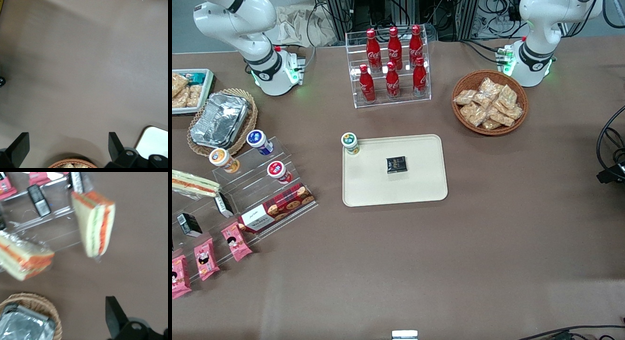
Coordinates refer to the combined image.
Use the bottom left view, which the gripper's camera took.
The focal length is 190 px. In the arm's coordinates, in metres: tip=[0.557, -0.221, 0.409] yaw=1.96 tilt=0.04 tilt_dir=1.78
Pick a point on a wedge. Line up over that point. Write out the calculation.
Wedge: at (94, 228)
Where the gripper would land: (56, 233)
Error right in the image ≈ 0.071 m
Error up in the image ≈ 0.037 m
Image right, in the arm's axes = (cos(yaw), sin(yaw)) = (cos(1.96), sin(1.96)) = (-0.379, 0.925)
Image up, in the arm's axes = (-sin(yaw), cos(yaw)) = (-0.925, -0.379)
Move = error right * image right + error up * image up = 0.071 * (-0.379, 0.925) + 0.037 * (-0.925, -0.379) = (-0.061, 0.052) m
Target = tip + move = (0.557, -0.221) + (-0.061, 0.052) = (0.496, -0.169) m
Distance to move = sqrt((-0.061)^2 + 0.052^2) = 0.080 m
Lined up to begin with (within 0.02 m)? 0.080 >= 0.02, so no
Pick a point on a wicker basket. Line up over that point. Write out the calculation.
Wicker basket: at (51, 307)
Where the gripper would land: (56, 233)
Error right in the image ≈ -0.022 m
Error up in the image ≈ -0.221 m
Image right, in the arm's axes = (cos(yaw), sin(yaw)) = (cos(1.96), sin(1.96)) = (-0.379, 0.925)
Image up, in the arm's axes = (-sin(yaw), cos(yaw)) = (-0.925, -0.379)
Move = error right * image right + error up * image up = -0.022 * (-0.379, 0.925) + (-0.221) * (-0.925, -0.379) = (0.213, 0.063) m
Target = tip + move = (0.557, -0.221) + (0.213, 0.063) = (0.770, -0.158) m
Distance to move = sqrt(0.213^2 + 0.063^2) = 0.222 m
Lined up to begin with (within 0.02 m)? 0.222 >= 0.02, so no
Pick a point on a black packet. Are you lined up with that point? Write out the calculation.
Black packet: at (75, 181)
Where the gripper would land: (56, 233)
Error right in the image ≈ 0.046 m
Error up in the image ≈ 0.133 m
Image right, in the arm's axes = (cos(yaw), sin(yaw)) = (cos(1.96), sin(1.96)) = (-0.379, 0.925)
Image up, in the arm's axes = (-sin(yaw), cos(yaw)) = (-0.925, -0.379)
Move = error right * image right + error up * image up = 0.046 * (-0.379, 0.925) + 0.133 * (-0.925, -0.379) = (-0.140, -0.008) m
Target = tip + move = (0.557, -0.221) + (-0.140, -0.008) = (0.417, -0.229) m
Distance to move = sqrt((-0.140)^2 + (-0.008)^2) = 0.140 m
Lined up (within 0.02 m)? 0.140 >= 0.02, so no
